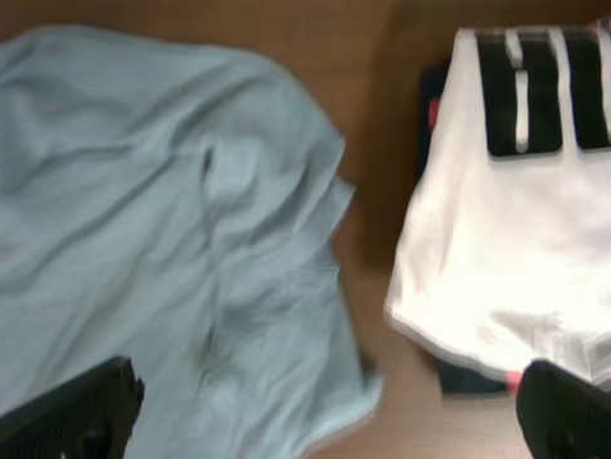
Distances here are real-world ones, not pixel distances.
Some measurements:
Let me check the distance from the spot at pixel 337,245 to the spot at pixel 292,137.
96 millimeters.
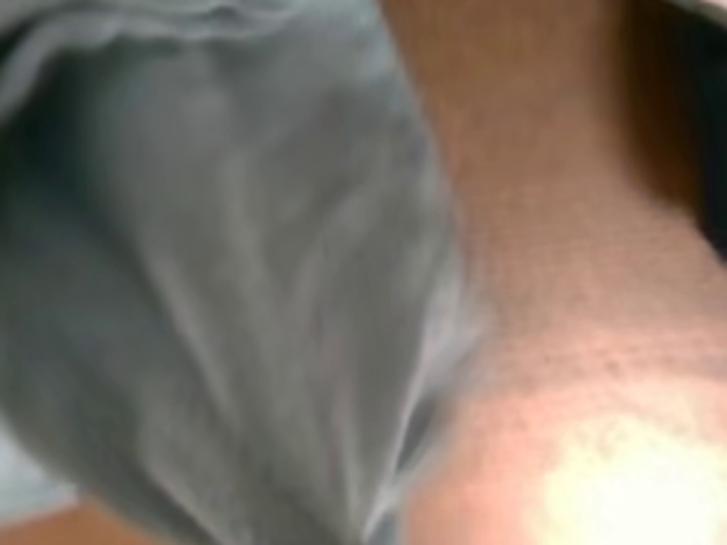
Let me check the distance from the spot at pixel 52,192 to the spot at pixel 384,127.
89 millimeters.
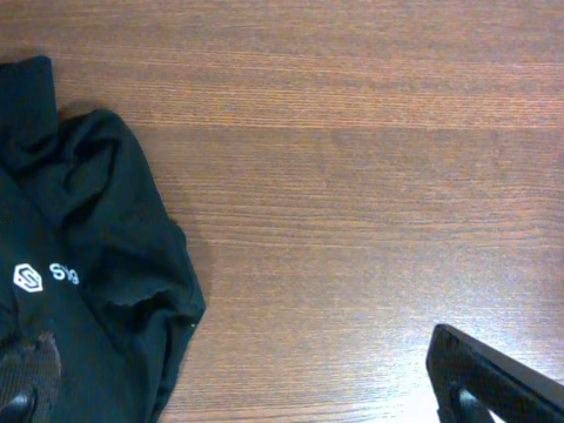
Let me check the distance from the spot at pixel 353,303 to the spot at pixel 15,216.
271 millimeters.
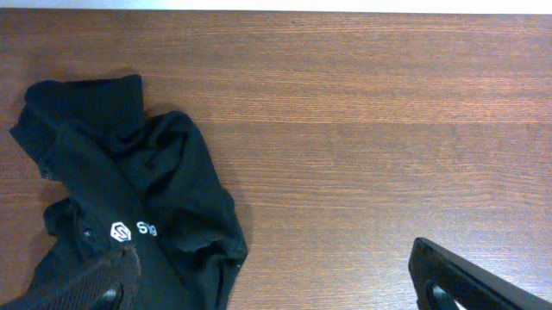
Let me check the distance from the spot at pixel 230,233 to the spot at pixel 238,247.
20 millimeters.
